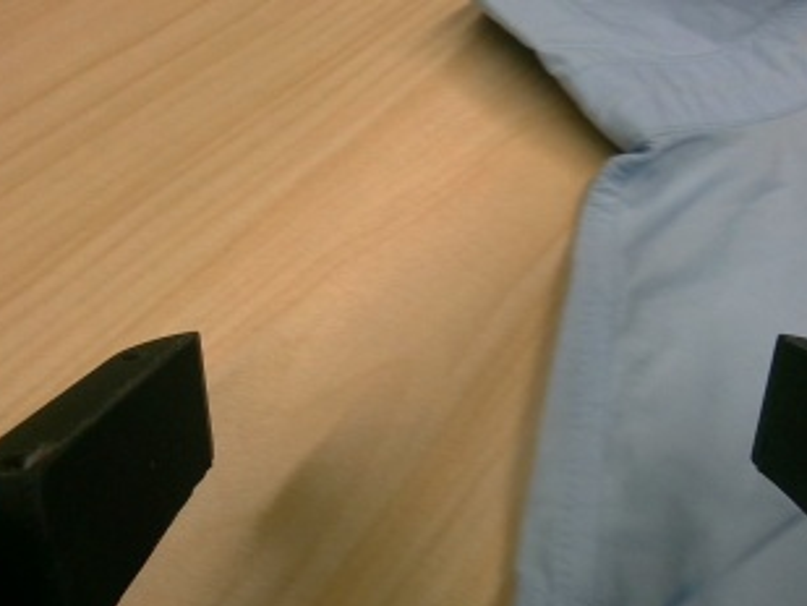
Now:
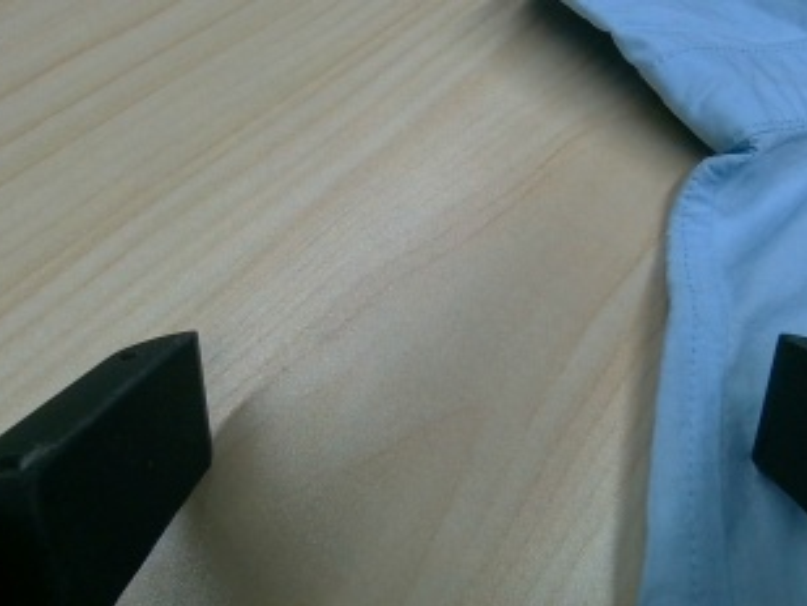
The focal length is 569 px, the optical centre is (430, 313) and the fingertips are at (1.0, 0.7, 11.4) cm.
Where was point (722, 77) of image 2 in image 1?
[628, 87]
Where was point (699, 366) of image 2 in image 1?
[591, 327]
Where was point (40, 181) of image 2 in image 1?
[56, 178]
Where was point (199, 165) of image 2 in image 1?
[191, 163]
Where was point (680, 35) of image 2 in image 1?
[596, 51]
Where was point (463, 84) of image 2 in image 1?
[417, 91]
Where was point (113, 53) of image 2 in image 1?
[121, 66]
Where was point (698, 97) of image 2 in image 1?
[606, 105]
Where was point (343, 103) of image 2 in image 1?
[314, 108]
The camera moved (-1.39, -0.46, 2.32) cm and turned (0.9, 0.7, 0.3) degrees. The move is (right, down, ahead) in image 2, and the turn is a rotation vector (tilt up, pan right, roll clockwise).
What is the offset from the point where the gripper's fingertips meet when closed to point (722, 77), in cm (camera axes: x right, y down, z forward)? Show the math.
Same point in image 1: (628, 87)
Lens distortion: small
With the camera's turn undone = (628, 87) rotated by (-0.9, -0.7, -0.3) degrees = (618, 97)
Parallax in x = 618 - 722 = -104 px
Pixels from centre = 618 - 430 = 188 px
Depth = (focal length × move right - pixels from centre × move ahead) / parallax = (569 × (-1.39) - 188 × 2.32) / (-104) = (-790.91 - 436.16) / (-104) = -1227.07 / (-104) = 11.8 cm
Right of the camera = (x - centre x) × depth / focal length = (722 - 430) × 11.8 / 569 = 6.1 cm
Down from the camera = (y - centre y) × depth / focal length = (77 - 313) × 11.8 / 569 = -4.9 cm
Offset = (right, down, depth) - fingertips = (6.1, -4.9, 11.8) - (1.0, 0.7, 11.4) = (5.1, -5.6, 0.4) cm
Is that point where the fingertips would close? no
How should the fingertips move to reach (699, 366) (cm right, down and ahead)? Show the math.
Same point in image 1: (591, 327)
Lens distortion: small
With the camera's turn undone = (591, 327) rotated by (-0.9, -0.7, -0.3) degrees = (584, 335)
Parallax in x = 584 - 699 = -115 px
Pixels from centre = 584 - 430 = 154 px
Depth = (focal length × move right - pixels from centre × move ahead) / parallax = (569 × (-1.39) - 154 × 2.32) / (-115) = (-790.91 - 357.28) / (-115) = -1148.19 / (-115) = 10.0 cm
Right of the camera = (x - centre x) × depth / focal length = (699 - 430) × 10.0 / 569 = 4.7 cm
Down from the camera = (y - centre y) × depth / focal length = (366 - 313) × 10.0 / 569 = 0.9 cm
Offset = (right, down, depth) - fingertips = (4.7, 0.9, 10.0) - (1.0, 0.7, 11.4) = (3.7, 0.2, -1.4) cm
Is that point where the fingertips would close? maybe
